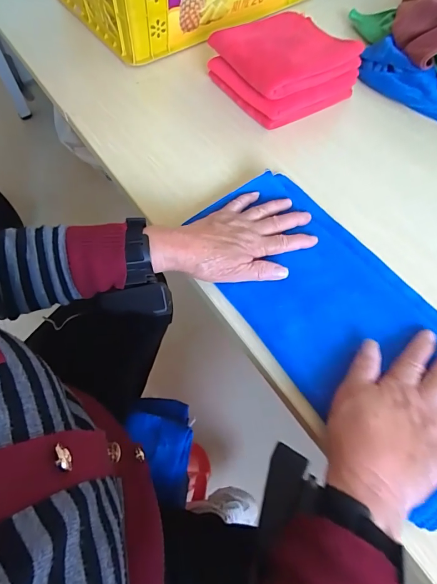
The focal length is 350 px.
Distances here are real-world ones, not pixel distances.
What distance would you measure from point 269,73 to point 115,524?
1.676 ft

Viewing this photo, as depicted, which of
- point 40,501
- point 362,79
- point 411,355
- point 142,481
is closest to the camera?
point 40,501

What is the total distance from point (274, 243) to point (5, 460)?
0.307 metres

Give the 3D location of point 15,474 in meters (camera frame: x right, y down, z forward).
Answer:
(-0.105, 0.091, 0.186)

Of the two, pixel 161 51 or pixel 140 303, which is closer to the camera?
pixel 140 303

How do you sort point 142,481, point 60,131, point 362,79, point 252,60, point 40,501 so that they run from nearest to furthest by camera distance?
point 40,501, point 142,481, point 252,60, point 362,79, point 60,131

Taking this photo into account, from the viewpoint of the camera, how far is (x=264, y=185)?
17.36 inches

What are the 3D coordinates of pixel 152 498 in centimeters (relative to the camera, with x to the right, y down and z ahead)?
(-7.3, 21.1, 40.5)

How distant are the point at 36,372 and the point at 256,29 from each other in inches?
23.31

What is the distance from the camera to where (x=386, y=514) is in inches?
10.85

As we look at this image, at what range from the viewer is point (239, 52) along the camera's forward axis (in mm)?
497

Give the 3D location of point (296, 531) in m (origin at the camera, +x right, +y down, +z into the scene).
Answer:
(0.048, 0.153, 0.268)

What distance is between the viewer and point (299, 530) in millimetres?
268

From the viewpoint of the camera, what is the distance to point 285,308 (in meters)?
0.380

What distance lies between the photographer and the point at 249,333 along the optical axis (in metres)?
0.380

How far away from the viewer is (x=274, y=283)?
389 millimetres

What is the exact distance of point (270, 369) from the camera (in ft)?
1.216

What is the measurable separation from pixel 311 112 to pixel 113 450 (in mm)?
523

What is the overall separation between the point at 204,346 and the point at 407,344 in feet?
2.493

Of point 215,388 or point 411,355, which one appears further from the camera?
point 215,388

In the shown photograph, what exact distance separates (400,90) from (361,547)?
599 millimetres

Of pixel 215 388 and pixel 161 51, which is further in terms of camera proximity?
pixel 215 388

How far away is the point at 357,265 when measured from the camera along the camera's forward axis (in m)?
0.415
